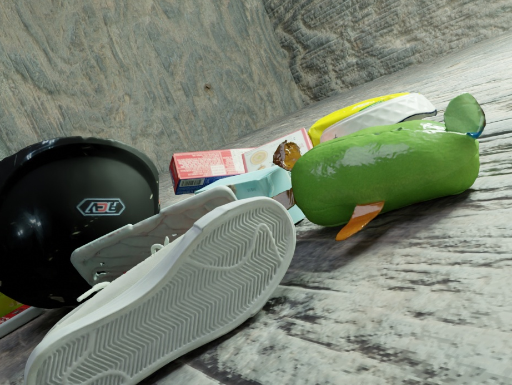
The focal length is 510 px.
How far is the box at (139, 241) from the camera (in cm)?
57.1
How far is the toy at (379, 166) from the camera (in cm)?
53.7
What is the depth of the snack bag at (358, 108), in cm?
108.1
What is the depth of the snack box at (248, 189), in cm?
69.5
